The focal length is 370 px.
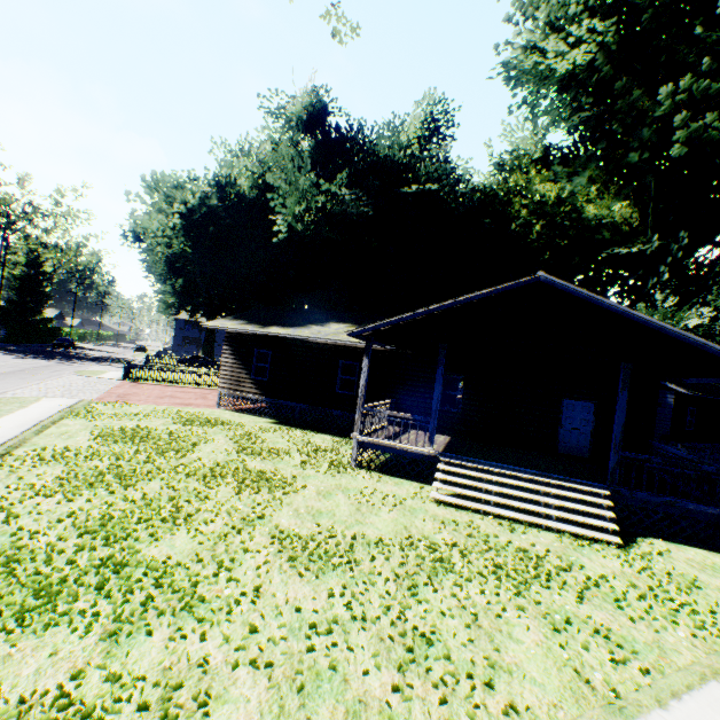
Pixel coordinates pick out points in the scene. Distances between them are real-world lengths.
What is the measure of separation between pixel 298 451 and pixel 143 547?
297 inches

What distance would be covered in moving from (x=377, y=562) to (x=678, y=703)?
4120 millimetres

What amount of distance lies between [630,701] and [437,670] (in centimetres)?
216

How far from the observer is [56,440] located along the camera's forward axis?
11.1 metres

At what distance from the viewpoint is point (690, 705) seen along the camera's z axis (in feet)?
13.9

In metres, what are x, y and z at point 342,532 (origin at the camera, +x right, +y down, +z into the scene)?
(-0.36, 3.54, 7.55)

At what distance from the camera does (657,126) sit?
18400mm

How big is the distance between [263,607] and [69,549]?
333 centimetres

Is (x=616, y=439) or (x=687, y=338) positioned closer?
(x=687, y=338)

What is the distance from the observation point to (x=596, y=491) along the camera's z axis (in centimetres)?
980

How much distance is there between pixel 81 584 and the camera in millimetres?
4994

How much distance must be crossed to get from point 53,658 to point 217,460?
24.6 ft

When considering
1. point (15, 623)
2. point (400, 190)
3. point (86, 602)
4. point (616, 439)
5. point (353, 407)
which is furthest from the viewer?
point (400, 190)

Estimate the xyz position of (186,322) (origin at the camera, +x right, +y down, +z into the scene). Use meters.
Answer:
(-36.99, -7.94, 78.22)

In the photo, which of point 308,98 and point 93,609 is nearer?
point 93,609

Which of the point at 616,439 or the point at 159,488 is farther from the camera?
the point at 616,439

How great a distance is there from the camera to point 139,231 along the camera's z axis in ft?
169

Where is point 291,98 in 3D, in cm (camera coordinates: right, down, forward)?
(-515, -1976, 2762)

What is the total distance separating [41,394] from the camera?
1736 cm

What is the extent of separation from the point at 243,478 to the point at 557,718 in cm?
796

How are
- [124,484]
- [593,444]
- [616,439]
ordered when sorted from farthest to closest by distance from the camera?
[593,444] → [616,439] → [124,484]

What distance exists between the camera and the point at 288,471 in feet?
36.4

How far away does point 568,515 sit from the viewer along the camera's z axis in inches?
367
